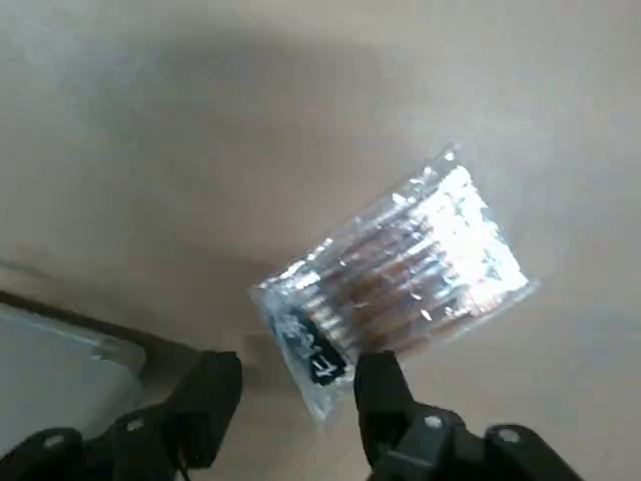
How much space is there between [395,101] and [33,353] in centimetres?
17.0

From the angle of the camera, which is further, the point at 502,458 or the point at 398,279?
the point at 398,279

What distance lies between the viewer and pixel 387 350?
0.180m

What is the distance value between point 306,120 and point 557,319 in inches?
5.62

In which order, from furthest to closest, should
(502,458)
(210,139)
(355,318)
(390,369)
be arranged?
(355,318) > (210,139) > (390,369) > (502,458)

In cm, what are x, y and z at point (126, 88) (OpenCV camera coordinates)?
(-7.4, -5.9, 14.5)

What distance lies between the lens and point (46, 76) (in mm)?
144

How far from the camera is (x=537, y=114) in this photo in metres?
0.148

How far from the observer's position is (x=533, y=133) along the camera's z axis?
0.150 m

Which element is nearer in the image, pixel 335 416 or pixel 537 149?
pixel 537 149

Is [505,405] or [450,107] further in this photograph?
[505,405]

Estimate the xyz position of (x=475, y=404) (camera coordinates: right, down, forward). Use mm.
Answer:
(76, 80, 192)

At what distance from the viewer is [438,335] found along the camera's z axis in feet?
0.586

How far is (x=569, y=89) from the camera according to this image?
145 mm

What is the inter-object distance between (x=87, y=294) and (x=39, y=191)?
0.048 meters

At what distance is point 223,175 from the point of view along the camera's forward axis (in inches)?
6.12

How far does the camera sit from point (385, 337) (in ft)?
0.584

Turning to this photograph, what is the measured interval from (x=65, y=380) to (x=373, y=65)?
0.539 feet

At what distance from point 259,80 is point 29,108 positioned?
89mm

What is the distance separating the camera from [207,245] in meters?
0.165

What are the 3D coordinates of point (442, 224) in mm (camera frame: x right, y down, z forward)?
(49, -8, 162)

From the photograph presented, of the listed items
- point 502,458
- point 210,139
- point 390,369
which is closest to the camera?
point 502,458

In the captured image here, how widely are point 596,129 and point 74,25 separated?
199mm
